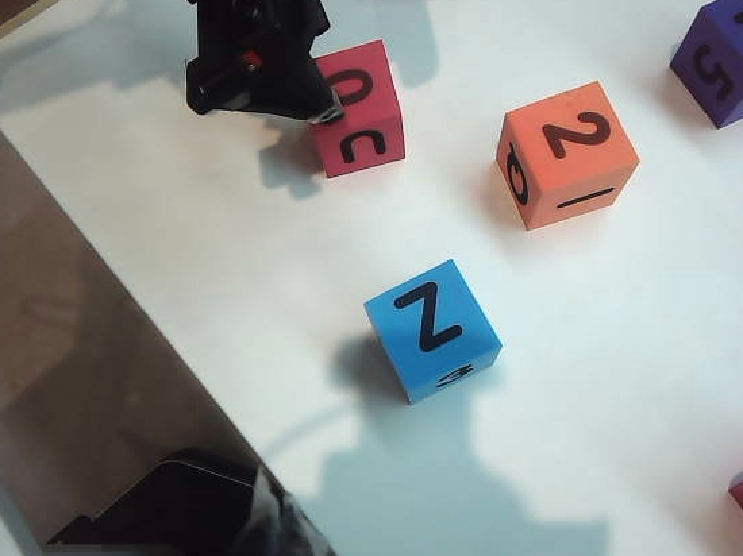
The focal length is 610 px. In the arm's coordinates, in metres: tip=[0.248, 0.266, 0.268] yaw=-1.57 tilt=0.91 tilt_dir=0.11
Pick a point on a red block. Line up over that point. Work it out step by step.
Red block: pixel (365, 139)
Spot straight below the gripper: (386, 510)
Error right in the picture ~ -0.008 m
Error up in the picture ~ 0.198 m
Picture right, in the arm's axes = (cos(yaw), sin(yaw)) = (cos(-1.57), sin(-1.57)) = (0.001, -1.000)
Picture up, in the arm's axes = (-sin(yaw), cos(yaw)) = (1.000, 0.001)
Move = error right * picture right + error up * picture up = -0.008 * (0.001, -1.000) + 0.198 * (1.000, 0.001) = (0.198, 0.008) m
Goal = tip + move = (0.248, 0.266) + (0.198, 0.008) = (0.446, 0.274) m
Distance to move = sqrt(0.198**2 + 0.008**2) = 0.198 m
Lined up before moving (within 0.02 m)? 0.198 >= 0.02, so no
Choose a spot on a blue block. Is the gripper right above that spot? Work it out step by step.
Blue block: pixel (438, 336)
Spot straight below the gripper: (386, 510)
Error right in the picture ~ 0.029 m
Error up in the picture ~ 0.078 m
Picture right, in the arm's axes = (cos(yaw), sin(yaw)) = (cos(-1.57), sin(-1.57)) = (0.001, -1.000)
Picture up, in the arm's axes = (-sin(yaw), cos(yaw)) = (1.000, 0.001)
Move = error right * picture right + error up * picture up = 0.029 * (0.001, -1.000) + 0.078 * (1.000, 0.001) = (0.078, -0.029) m
Goal = tip + move = (0.248, 0.266) + (0.078, -0.029) = (0.326, 0.237) m
Distance to move = sqrt(0.078**2 + (-0.029)**2) = 0.083 m
Lined up (within 0.02 m)? 0.083 >= 0.02, so no
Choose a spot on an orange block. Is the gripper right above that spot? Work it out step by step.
Orange block: pixel (566, 159)
Spot straight below the gripper: (386, 510)
Error right in the picture ~ 0.095 m
Error up in the picture ~ 0.168 m
Picture right, in the arm's axes = (cos(yaw), sin(yaw)) = (cos(-1.57), sin(-1.57)) = (0.001, -1.000)
Picture up, in the arm's axes = (-sin(yaw), cos(yaw)) = (1.000, 0.001)
Move = error right * picture right + error up * picture up = 0.095 * (0.001, -1.000) + 0.168 * (1.000, 0.001) = (0.168, -0.095) m
Goal = tip + move = (0.248, 0.266) + (0.168, -0.095) = (0.416, 0.171) m
Distance to move = sqrt(0.168**2 + (-0.095)**2) = 0.193 m
Lined up (within 0.02 m)? 0.193 >= 0.02, so no
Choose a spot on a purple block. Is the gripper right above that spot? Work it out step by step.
Purple block: pixel (716, 60)
Spot straight below the gripper: (386, 510)
Error right in the picture ~ 0.182 m
Error up in the picture ~ 0.233 m
Picture right, in the arm's axes = (cos(yaw), sin(yaw)) = (cos(-1.57), sin(-1.57)) = (0.001, -1.000)
Picture up, in the arm's axes = (-sin(yaw), cos(yaw)) = (1.000, 0.001)
Move = error right * picture right + error up * picture up = 0.182 * (0.001, -1.000) + 0.233 * (1.000, 0.001) = (0.233, -0.182) m
Goal = tip + move = (0.248, 0.266) + (0.233, -0.182) = (0.481, 0.084) m
Distance to move = sqrt(0.233**2 + (-0.182)**2) = 0.296 m
Lined up (within 0.02 m)? 0.296 >= 0.02, so no
